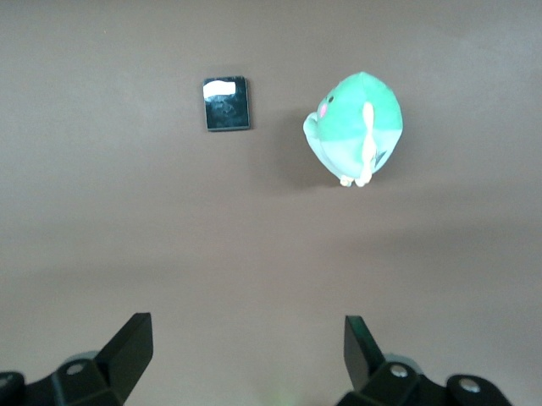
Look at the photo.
Q: What depth would a depth sensor at the camera report for the spot at pixel <266, 36>? Round it. Say it as you would aloud.
A: fifty-three centimetres
Q: Estimate how far from the lens the spot at pixel <117, 169> is. Round it. Say it as you would aloud.
A: fifty-eight centimetres
Q: What's the distance from my viewpoint to the spot at pixel <313, 148>? Round it. Say it as you would aloud.
A: fifty centimetres
